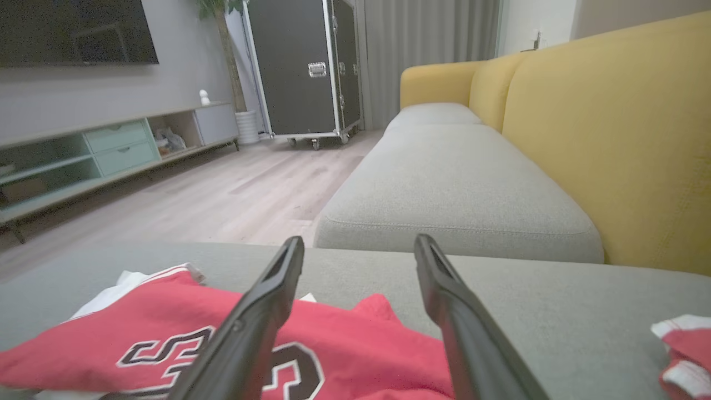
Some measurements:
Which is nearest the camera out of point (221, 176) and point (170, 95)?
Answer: point (221, 176)
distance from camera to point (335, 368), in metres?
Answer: 0.192 meters
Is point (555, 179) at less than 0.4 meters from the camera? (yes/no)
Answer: no
